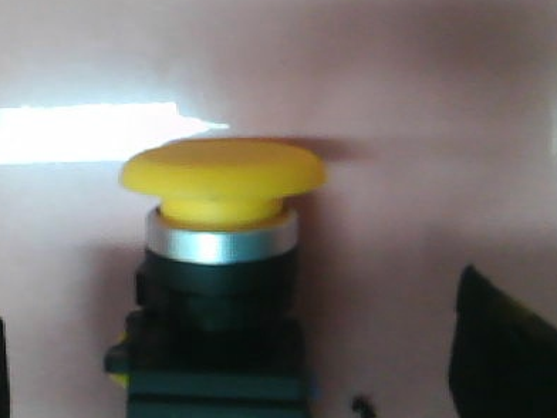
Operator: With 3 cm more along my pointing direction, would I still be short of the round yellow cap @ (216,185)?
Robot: Nope
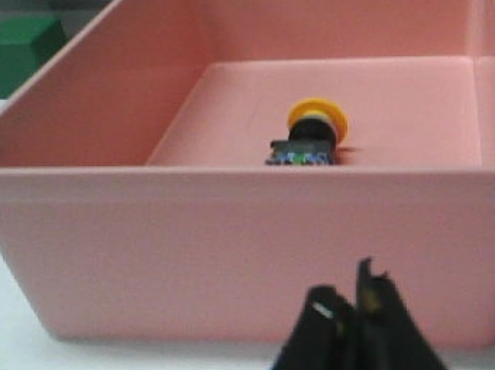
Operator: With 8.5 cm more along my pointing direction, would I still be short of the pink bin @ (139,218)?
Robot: Yep
